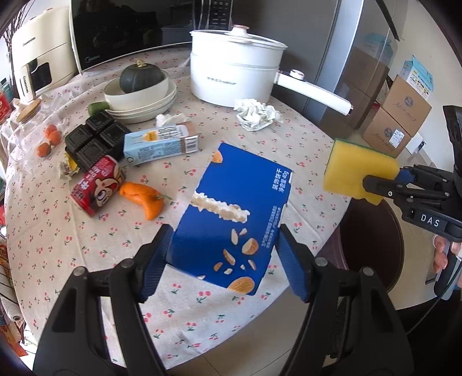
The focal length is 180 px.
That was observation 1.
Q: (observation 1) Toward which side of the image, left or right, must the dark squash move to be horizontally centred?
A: right
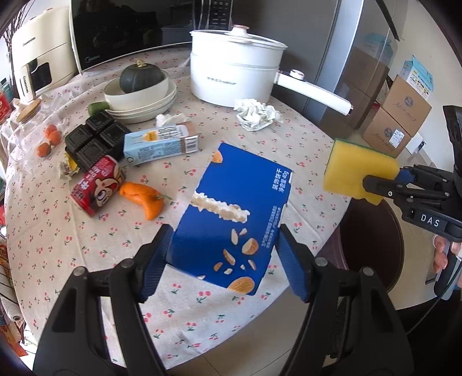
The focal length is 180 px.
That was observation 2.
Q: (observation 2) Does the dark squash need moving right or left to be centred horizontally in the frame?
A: right
